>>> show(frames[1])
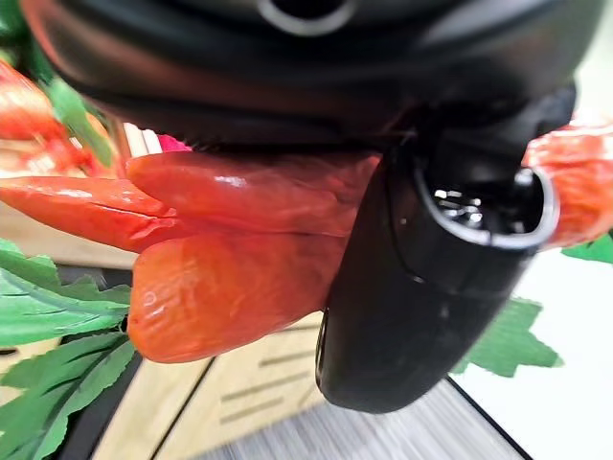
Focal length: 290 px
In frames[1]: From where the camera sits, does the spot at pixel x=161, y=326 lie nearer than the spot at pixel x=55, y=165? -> yes
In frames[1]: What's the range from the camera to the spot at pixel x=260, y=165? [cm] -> 6.9 cm
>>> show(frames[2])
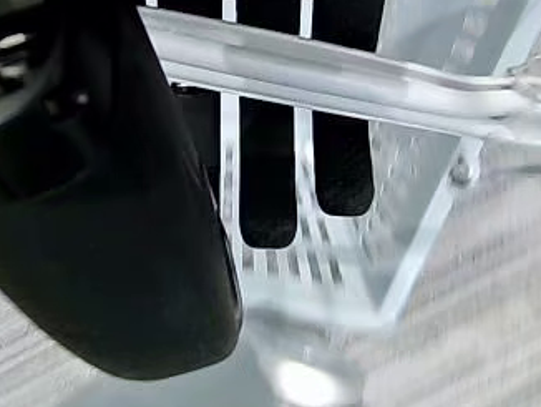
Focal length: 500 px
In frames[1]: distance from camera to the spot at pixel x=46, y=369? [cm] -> 9.1 cm
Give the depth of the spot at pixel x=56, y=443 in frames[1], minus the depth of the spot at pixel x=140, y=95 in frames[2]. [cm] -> 3.1 cm
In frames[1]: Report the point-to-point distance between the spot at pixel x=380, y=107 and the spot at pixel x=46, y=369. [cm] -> 12.4 cm
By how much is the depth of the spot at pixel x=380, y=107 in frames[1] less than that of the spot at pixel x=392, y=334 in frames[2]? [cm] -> 57.9 cm
